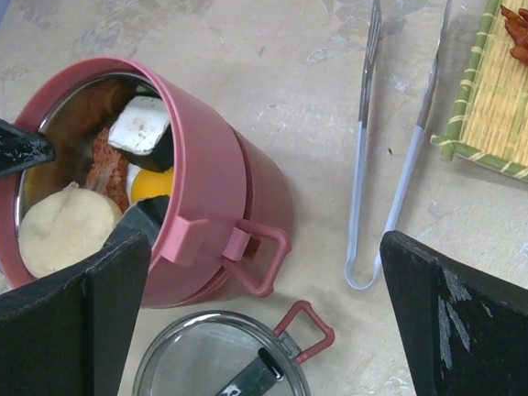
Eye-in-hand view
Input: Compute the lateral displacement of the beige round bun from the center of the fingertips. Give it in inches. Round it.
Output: 5 left
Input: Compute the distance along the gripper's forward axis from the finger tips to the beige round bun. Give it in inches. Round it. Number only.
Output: 2
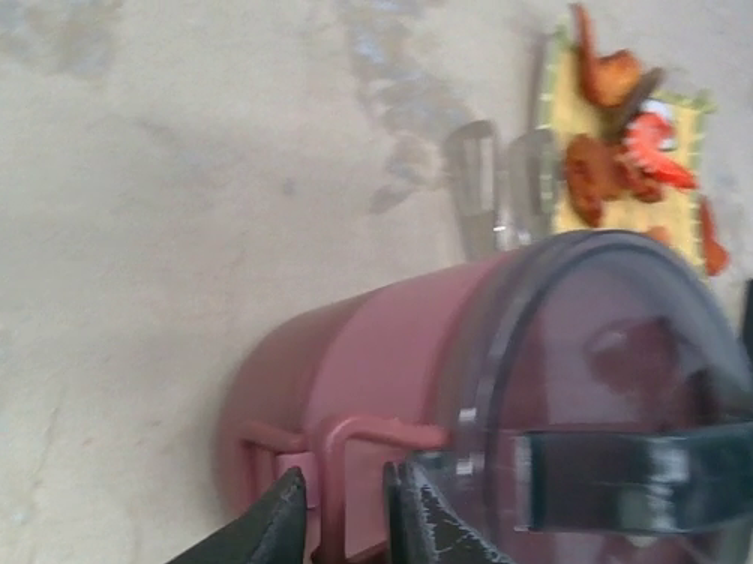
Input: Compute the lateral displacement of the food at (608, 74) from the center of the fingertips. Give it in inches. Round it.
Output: 7 right
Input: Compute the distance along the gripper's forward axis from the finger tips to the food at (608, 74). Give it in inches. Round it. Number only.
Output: 16
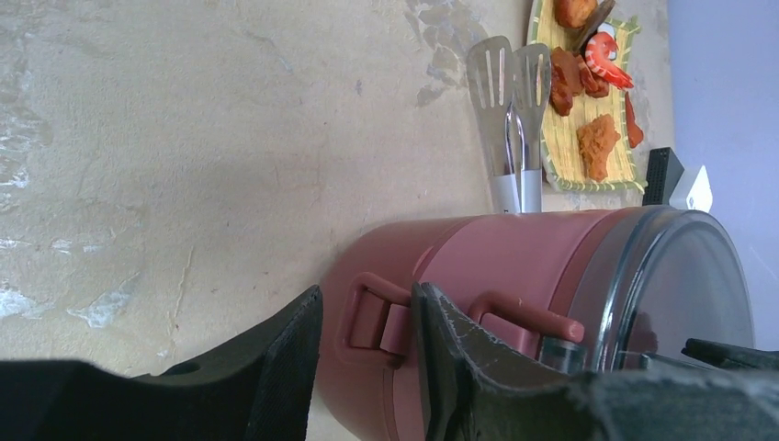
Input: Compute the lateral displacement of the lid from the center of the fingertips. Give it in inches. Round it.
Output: 4 right
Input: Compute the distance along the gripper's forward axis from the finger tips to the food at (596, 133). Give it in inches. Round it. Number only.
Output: 11
